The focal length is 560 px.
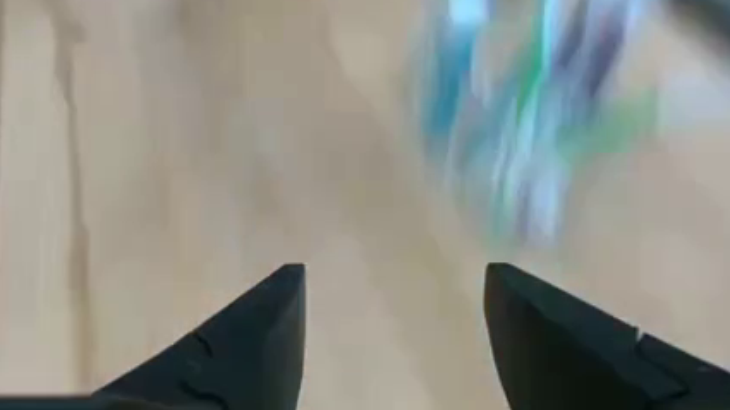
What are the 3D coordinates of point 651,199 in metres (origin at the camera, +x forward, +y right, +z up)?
(0.347, 0.177, 0.003)

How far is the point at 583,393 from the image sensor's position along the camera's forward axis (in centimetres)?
7.3

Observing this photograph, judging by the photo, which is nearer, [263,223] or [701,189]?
[263,223]

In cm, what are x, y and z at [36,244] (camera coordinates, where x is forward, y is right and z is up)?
(29.2, -17.8, -2.1)

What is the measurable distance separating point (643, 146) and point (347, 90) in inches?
8.03

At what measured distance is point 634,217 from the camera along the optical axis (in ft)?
1.107

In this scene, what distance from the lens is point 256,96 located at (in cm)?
37.9

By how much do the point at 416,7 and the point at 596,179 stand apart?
212mm

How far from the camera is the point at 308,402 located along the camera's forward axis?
0.253 metres

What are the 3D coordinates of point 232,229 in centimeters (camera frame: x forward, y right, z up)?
(30.9, -7.5, -1.3)

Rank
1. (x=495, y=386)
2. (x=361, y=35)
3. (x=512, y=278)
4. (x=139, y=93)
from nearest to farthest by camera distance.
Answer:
(x=512, y=278)
(x=495, y=386)
(x=139, y=93)
(x=361, y=35)

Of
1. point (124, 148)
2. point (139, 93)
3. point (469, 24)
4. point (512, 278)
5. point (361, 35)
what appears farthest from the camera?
point (361, 35)

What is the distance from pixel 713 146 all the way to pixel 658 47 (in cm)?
11.2

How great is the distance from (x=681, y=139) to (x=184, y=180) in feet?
1.085

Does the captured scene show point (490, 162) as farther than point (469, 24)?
Yes

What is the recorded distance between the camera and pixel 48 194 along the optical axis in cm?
31.4

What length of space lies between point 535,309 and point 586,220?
0.271m

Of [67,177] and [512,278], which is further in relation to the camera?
[67,177]

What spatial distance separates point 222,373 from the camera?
0.063 metres

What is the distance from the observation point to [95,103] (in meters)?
0.363

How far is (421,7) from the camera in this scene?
464 millimetres

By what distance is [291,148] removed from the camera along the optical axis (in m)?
0.351

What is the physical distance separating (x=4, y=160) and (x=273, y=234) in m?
0.176
